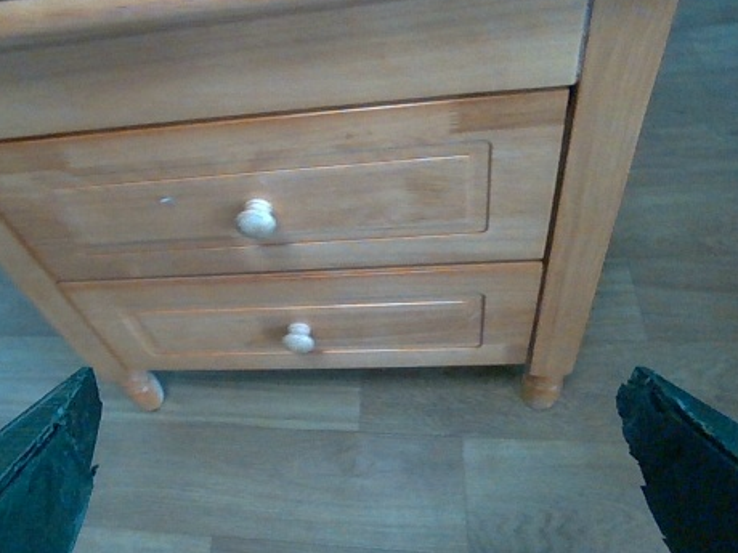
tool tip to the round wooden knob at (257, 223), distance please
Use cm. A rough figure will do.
30

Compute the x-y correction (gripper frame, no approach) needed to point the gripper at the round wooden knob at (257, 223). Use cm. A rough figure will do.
left: 3; down: 12

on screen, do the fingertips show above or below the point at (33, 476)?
above

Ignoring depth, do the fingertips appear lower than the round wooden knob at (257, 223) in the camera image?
yes

